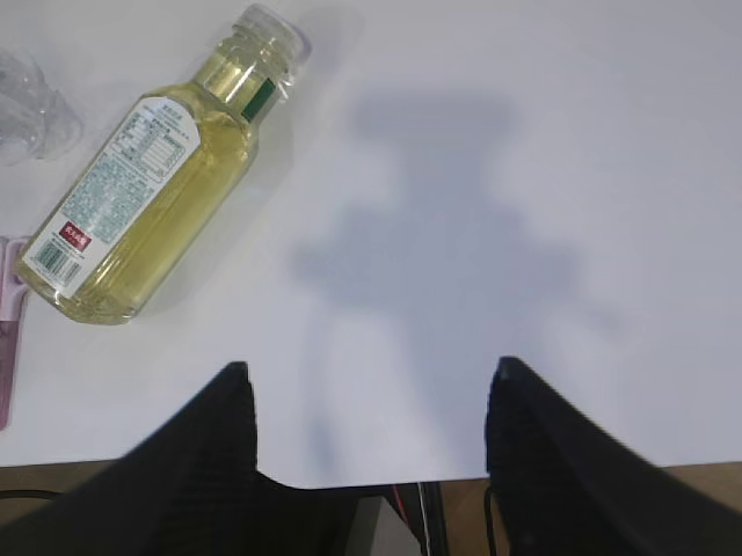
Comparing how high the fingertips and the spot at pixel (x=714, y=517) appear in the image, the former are higher.
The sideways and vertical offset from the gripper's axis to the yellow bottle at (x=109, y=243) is 13.4 cm left and 4.7 cm down.
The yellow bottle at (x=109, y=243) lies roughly 23.3 cm from the fingertips.
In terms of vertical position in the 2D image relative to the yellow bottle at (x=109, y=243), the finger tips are further down.
